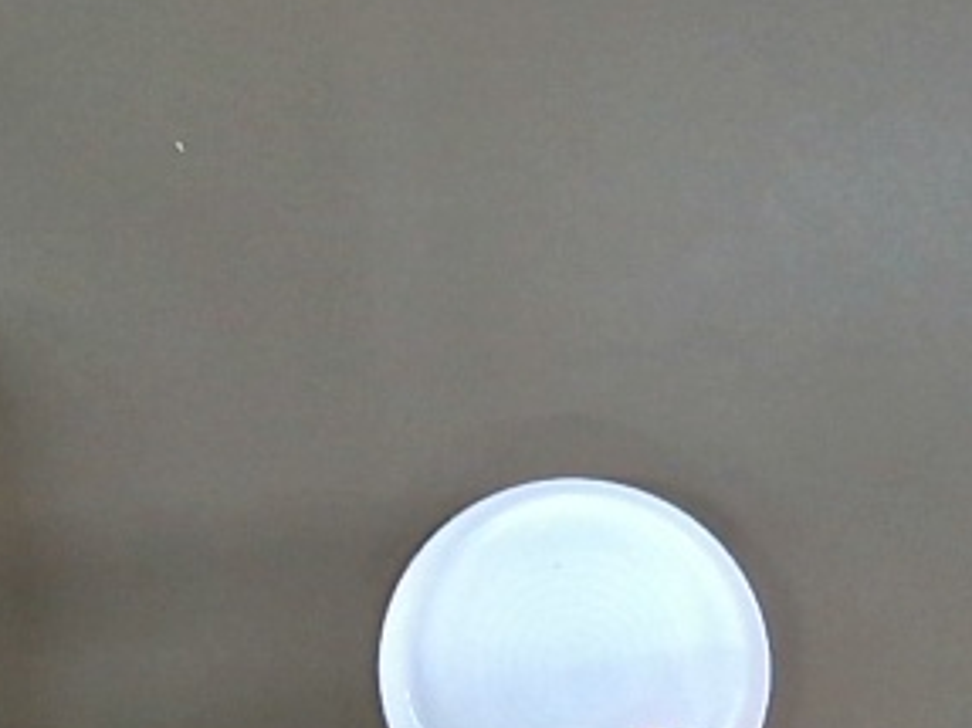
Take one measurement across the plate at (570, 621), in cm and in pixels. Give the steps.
True size: about 18.6 cm
Opposite edges: (381, 668), (770, 668)
Apparent size = 770 - 381 = 389 px
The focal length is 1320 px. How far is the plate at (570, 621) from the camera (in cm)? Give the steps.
Depth = focal length * true size / apparent size = 1320 * 18.6 / 389 = 63.1 cm
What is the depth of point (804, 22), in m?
0.595
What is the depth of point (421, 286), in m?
0.615
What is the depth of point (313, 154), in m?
0.609
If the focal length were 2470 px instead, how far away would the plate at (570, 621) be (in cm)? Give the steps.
Depth = focal length * true size / apparent size = 2470 * 18.6 / 389 = 118.1 cm
